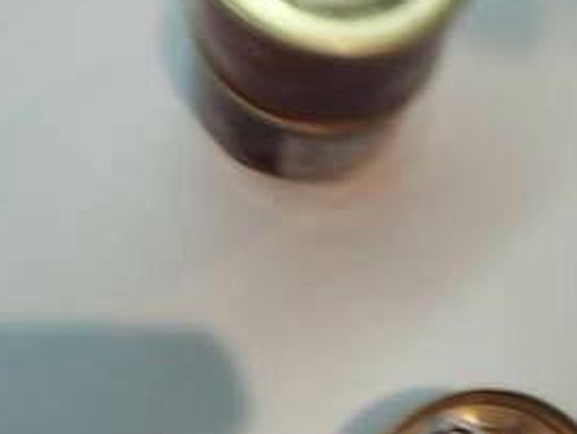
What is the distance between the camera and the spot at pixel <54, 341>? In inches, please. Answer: Approximately 8 in.
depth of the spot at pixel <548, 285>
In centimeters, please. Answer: About 23 cm.
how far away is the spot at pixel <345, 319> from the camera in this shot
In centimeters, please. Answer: It's 22 cm away.
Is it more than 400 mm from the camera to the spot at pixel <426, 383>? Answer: No
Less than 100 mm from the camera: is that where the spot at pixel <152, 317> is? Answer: No
